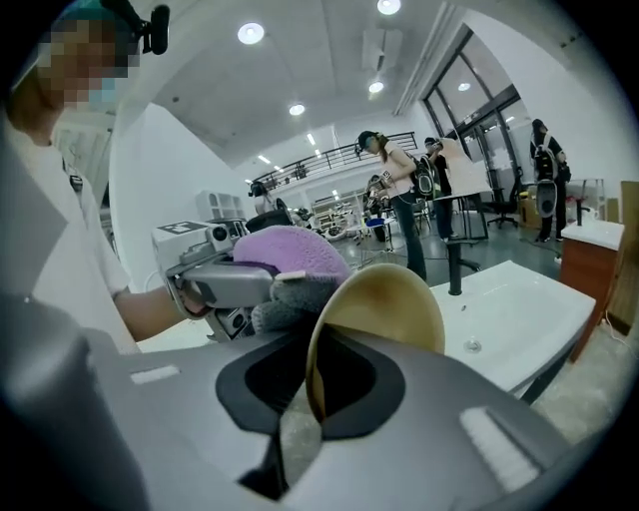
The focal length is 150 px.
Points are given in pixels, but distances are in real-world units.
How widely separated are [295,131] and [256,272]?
22.637 feet

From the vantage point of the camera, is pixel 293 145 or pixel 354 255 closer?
pixel 354 255

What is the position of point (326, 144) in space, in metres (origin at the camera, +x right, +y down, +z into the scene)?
(0.447, -4.489, 5.599)

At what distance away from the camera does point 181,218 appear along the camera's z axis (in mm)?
1829

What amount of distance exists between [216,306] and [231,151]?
7.50m

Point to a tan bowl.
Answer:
(387, 306)

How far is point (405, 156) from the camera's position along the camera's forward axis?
1.03 metres

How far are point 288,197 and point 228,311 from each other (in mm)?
6573

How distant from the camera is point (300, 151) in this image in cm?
574.3

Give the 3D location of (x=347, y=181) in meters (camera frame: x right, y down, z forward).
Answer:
(1.250, -2.754, 5.614)

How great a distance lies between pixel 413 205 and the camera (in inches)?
46.17

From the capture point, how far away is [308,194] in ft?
20.20

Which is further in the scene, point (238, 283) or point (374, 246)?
point (374, 246)

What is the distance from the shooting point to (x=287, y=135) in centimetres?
513.0

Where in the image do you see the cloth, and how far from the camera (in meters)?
(290, 255), 0.093 meters

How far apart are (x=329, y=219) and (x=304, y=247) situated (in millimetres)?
6313

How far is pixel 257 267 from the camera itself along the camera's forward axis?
93mm

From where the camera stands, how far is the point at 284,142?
5351 millimetres
